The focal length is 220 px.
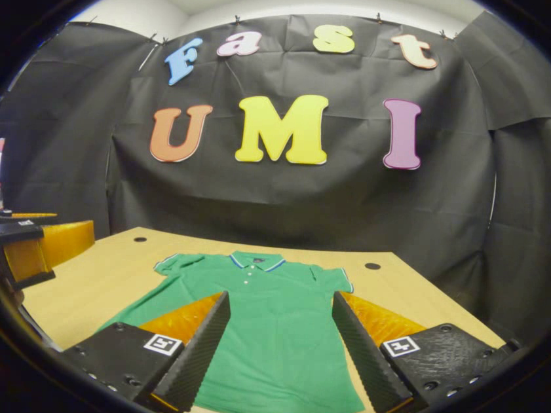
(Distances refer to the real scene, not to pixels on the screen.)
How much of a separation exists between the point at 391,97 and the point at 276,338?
36.91 inches

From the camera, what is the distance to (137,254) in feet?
1.84

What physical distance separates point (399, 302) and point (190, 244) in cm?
70.9

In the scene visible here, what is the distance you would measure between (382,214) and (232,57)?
1.05 m

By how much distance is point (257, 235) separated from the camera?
0.81 meters

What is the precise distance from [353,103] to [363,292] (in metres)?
0.74

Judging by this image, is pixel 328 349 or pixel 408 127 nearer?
pixel 328 349

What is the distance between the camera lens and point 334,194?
0.73m

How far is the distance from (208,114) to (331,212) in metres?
0.69

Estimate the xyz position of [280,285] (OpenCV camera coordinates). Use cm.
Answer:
(1.0, 22.5, 49.2)

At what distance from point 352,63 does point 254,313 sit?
1043 mm

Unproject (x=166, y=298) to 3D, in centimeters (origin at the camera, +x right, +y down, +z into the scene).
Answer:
(-24.1, 22.8, 37.2)

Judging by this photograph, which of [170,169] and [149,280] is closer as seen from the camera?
[149,280]

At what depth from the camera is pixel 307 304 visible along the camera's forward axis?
0.41m

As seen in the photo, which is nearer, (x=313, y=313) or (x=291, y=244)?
(x=313, y=313)

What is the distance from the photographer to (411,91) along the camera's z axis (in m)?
0.59

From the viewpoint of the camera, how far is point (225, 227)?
32.56 inches

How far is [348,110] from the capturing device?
2.241ft

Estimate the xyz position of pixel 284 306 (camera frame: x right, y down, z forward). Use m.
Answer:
(0.016, 0.245, 0.403)

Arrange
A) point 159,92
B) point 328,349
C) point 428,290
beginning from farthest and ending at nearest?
1. point 159,92
2. point 428,290
3. point 328,349

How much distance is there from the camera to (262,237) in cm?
81.1

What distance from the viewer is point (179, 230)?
864mm

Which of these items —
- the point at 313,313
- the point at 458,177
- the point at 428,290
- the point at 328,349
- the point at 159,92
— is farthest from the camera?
the point at 159,92
